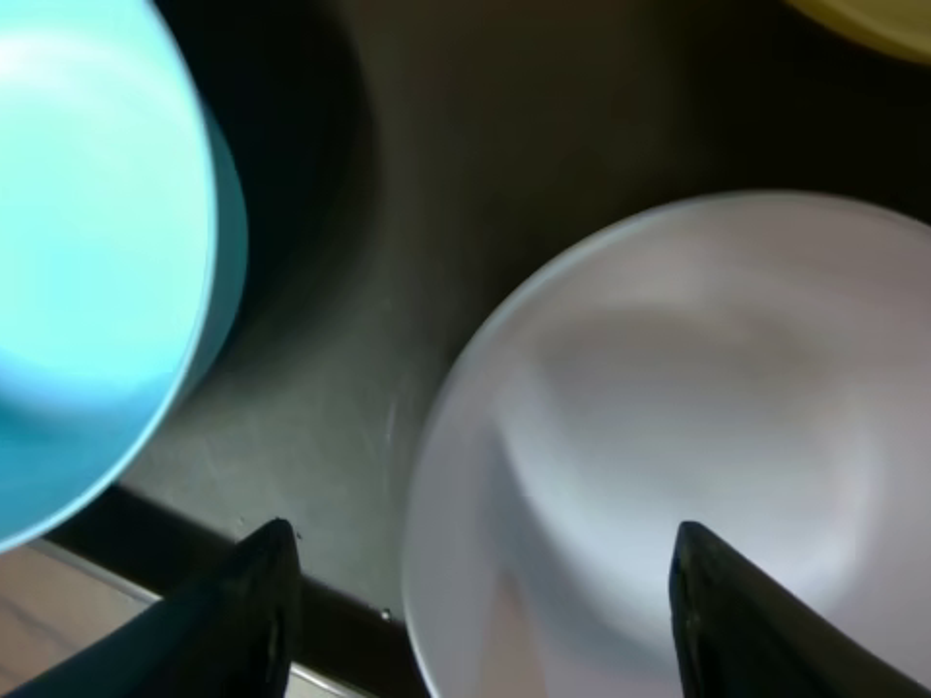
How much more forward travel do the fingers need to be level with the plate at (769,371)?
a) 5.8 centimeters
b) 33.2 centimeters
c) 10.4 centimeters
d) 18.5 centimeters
a) 5.8 centimeters
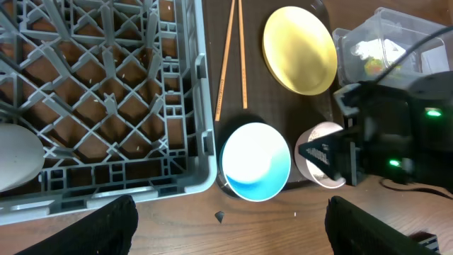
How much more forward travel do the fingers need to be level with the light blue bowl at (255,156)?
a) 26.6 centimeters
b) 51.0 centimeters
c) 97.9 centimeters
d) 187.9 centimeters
a) 26.6 centimeters
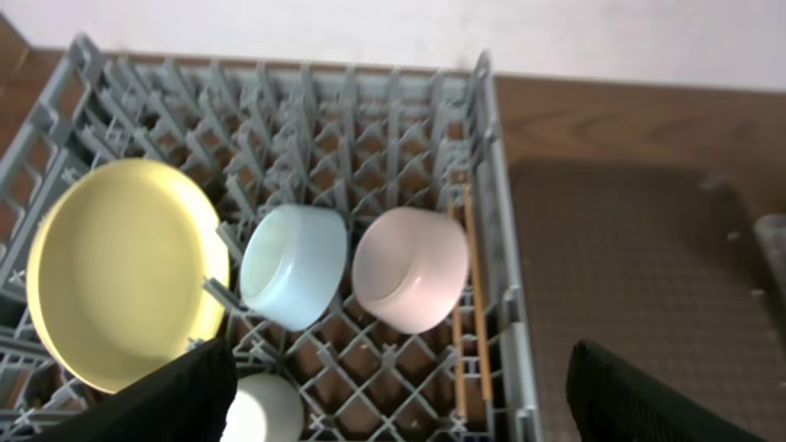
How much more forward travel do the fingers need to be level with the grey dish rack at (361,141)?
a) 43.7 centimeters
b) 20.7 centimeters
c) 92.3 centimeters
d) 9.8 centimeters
a) 43.7 centimeters
